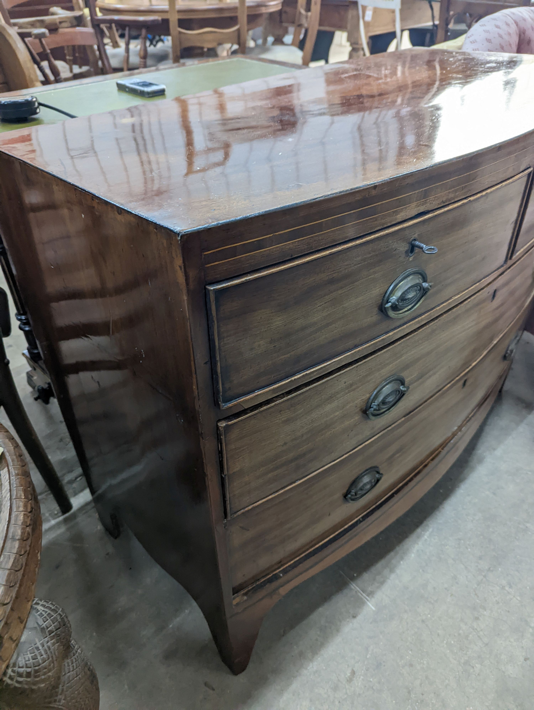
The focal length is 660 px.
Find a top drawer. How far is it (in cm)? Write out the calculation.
Pixel: (352, 291)
Endpoints: (216, 356), (519, 206)
Size in pixels = √((519 - 216)² + (356 - 206)²) = 338 px
Real size ≈ 46.6 cm
Distance = focal length × real size / size in pixels = 660 × 46.6 / 338 = 91.0 cm
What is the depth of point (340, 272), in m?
0.884
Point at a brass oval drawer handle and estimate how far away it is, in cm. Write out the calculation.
Pixel: (405, 293)
Endpoints: (386, 314), (425, 272)
Size in pixels = √((425 - 386)² + (314 - 272)²) = 57 px
Real size ≈ 8.6 cm
Distance = focal length × real size / size in pixels = 660 × 8.6 / 57 = 99.6 cm
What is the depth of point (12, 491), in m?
0.834
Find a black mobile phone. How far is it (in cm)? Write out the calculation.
Pixel: (140, 87)
Endpoints: (117, 84), (164, 91)
Size in pixels = √((164 - 117)² + (91 - 84)²) = 48 px
Real size ≈ 11.7 cm
Distance = focal length × real size / size in pixels = 660 × 11.7 / 48 = 160.9 cm
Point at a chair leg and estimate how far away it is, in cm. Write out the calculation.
Pixel: (102, 50)
Endpoints: (96, 24), (108, 73)
Size in pixels = √((108 - 96)² + (73 - 24)²) = 50 px
Real size ≈ 21.4 cm
Distance = focal length × real size / size in pixels = 660 × 21.4 / 50 = 282.5 cm
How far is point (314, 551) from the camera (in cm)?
116.1
